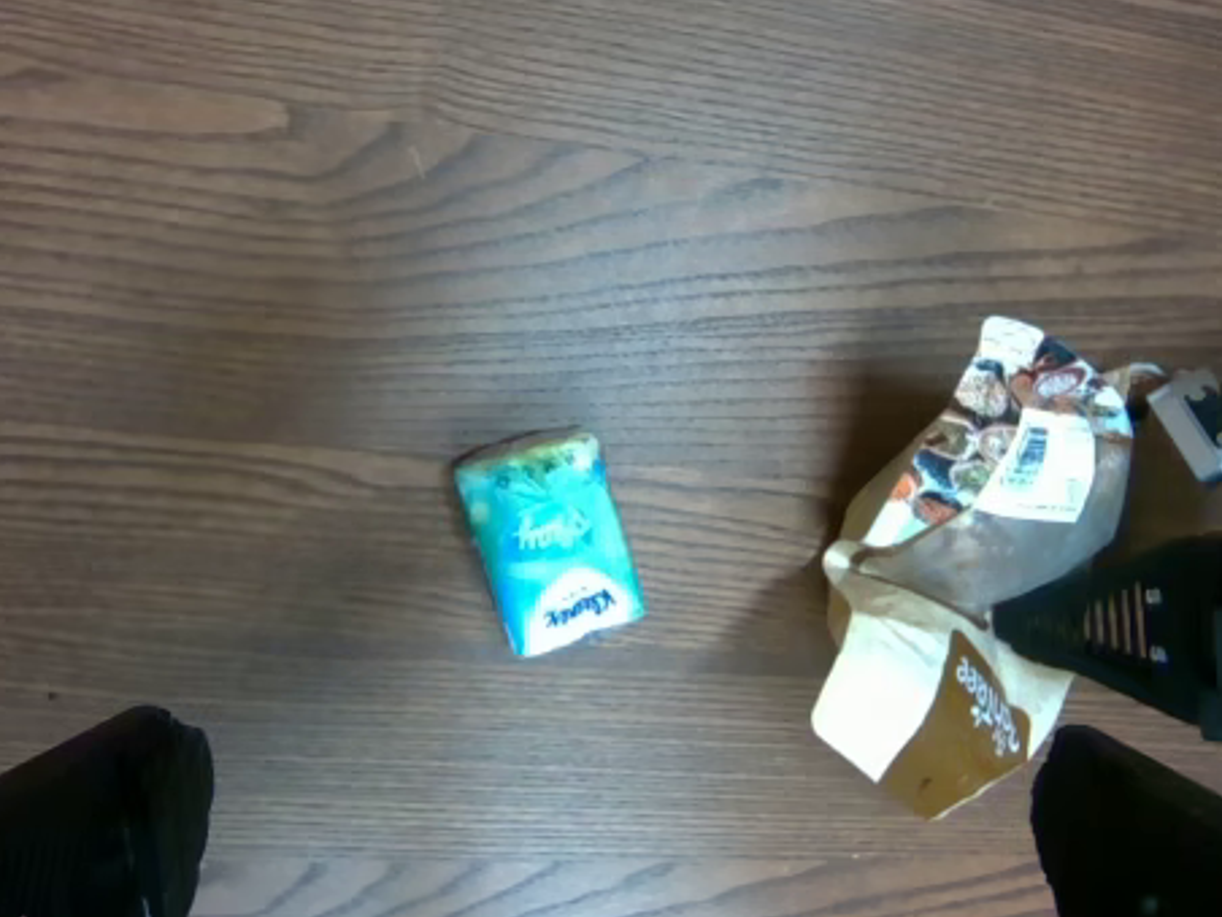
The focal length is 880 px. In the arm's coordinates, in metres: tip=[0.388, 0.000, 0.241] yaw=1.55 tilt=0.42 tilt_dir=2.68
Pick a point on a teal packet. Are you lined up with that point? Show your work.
Teal packet: pixel (536, 493)
Where the gripper would land: (496, 502)
Error right in the image ≈ 0.014 m
Error up in the image ≈ 0.003 m
Image right, in the arm's axes = (cos(yaw), sin(yaw)) = (cos(1.55), sin(1.55)) = (0.021, 1.000)
Image up, in the arm's axes = (-sin(yaw), cos(yaw)) = (-1.000, 0.021)
Move = error right · image right + error up · image up = 0.014 · (0.021, 1.000) + 0.003 · (-1.000, 0.021) = (-0.003, 0.014) m
Target = tip + move = (0.388, 0.000) + (-0.003, 0.014) = (0.385, 0.014) m
Distance to move = √((-0.003)² + 0.014²) = 0.014 m
Lined up (within 0.02 m)? 0.014 < 0.02, so yes
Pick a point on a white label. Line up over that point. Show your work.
White label: pixel (1039, 480)
Where the gripper would land: (496, 502)
Error right in the image ≈ 0.201 m
Error up in the image ≈ 0.008 m
Image right, in the arm's axes = (cos(yaw), sin(yaw)) = (cos(1.55), sin(1.55)) = (0.021, 1.000)
Image up, in the arm's axes = (-sin(yaw), cos(yaw)) = (-1.000, 0.021)
Move = error right · image right + error up · image up = 0.201 · (0.021, 1.000) + 0.008 · (-1.000, 0.021) = (-0.004, 0.201) m
Target = tip + move = (0.388, 0.000) + (-0.004, 0.201) = (0.384, 0.201) m
Distance to move = √((-0.004)² + 0.201²) = 0.201 m
Already lined up (within 0.02 m)? 0.201 ≥ 0.02, so no
